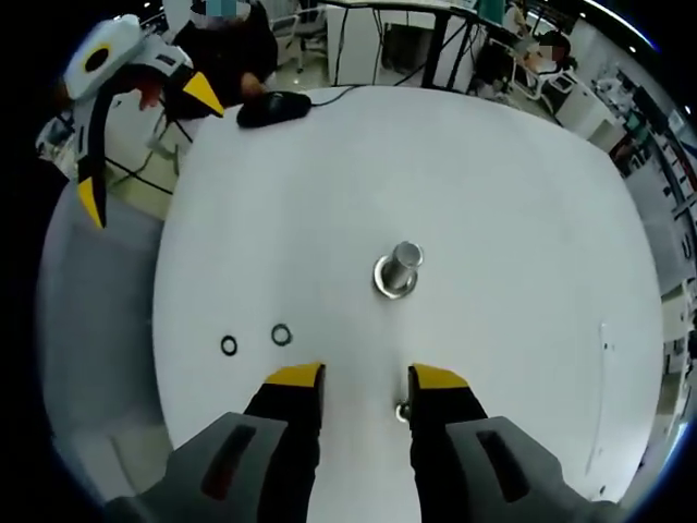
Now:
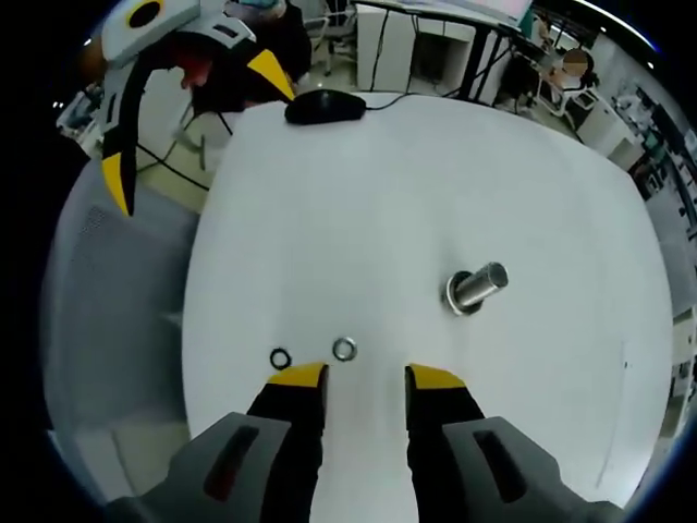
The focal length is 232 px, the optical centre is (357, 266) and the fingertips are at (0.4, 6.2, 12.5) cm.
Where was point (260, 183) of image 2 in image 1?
[214, 187]
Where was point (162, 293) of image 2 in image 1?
[138, 297]
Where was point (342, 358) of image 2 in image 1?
[279, 342]
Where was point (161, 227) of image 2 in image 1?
[131, 236]
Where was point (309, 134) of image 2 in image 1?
[260, 136]
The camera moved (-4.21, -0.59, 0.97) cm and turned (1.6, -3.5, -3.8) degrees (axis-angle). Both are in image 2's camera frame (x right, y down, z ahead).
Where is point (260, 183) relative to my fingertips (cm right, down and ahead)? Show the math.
Match in image 1: (214, 187)
Lens distortion: too large to triangulate
Depth: about 22.8 cm
Right of the camera: about -10.6 cm
Down from the camera: about -9.2 cm
From the fingertips = (right, down, depth) - fingertips = (-10.6, -9.2, 22.8) - (0.4, 6.2, 12.5) = (-11.0, -15.4, 10.3) cm
Would closing now pinch that exact spot? no
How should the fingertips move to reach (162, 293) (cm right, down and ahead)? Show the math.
Match in image 1: (138, 297)
Lens distortion: too large to triangulate
Depth: about 17.6 cm
Right of the camera: about -20.2 cm
Down from the camera: about 2.8 cm
From the fingertips = (right, down, depth) - fingertips = (-20.2, 2.8, 17.6) - (0.4, 6.2, 12.5) = (-20.6, -3.4, 5.1) cm
Would closing now pinch that exact spot? no
